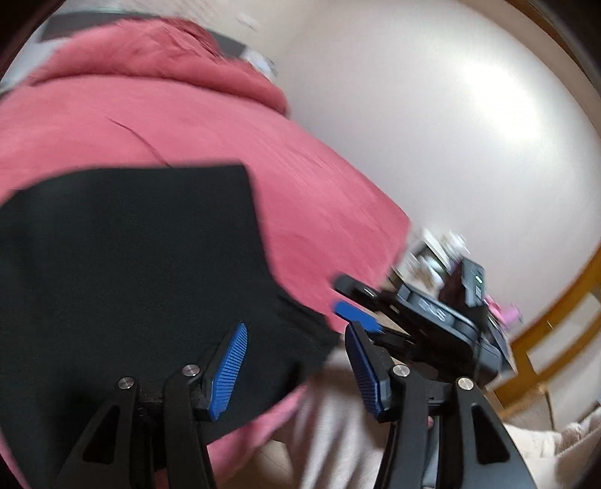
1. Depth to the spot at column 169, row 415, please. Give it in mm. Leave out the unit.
49
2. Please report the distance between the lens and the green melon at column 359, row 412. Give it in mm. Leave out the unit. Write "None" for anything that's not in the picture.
None
